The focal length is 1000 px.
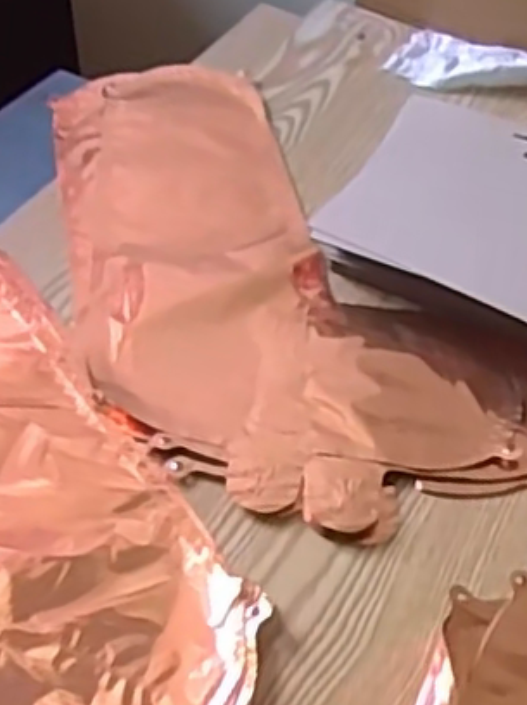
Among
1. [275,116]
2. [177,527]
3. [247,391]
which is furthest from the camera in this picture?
[275,116]

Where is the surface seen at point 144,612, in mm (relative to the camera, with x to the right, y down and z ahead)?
(-57, 126, 490)

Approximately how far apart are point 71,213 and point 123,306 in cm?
10.3

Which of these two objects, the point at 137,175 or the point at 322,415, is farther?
the point at 137,175

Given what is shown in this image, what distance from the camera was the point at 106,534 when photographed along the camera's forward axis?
20.57 inches

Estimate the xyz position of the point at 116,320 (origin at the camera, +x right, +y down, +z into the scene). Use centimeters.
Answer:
(-9.1, -2.0, 62.9)

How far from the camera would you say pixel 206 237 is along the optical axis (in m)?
0.688

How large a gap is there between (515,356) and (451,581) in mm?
162

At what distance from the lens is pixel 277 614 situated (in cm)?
49.2

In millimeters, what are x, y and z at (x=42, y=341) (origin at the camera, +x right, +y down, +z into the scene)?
(-132, -7, 610)

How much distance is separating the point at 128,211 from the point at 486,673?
0.397 meters

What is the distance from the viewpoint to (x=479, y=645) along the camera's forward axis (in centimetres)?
48.3

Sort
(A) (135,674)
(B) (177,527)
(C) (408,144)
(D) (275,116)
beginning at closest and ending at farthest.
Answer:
(A) (135,674), (B) (177,527), (C) (408,144), (D) (275,116)

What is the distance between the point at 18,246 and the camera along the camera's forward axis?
0.677 metres

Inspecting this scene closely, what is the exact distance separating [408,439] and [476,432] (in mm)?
40

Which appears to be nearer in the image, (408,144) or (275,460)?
(275,460)

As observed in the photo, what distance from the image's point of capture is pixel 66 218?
697mm

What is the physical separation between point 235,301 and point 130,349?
7.7cm

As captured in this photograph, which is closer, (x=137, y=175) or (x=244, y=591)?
(x=244, y=591)

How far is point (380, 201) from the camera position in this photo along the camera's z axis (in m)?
0.667

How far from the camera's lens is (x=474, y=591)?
505 millimetres

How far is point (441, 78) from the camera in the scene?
0.815 metres

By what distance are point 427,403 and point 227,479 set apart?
0.413ft
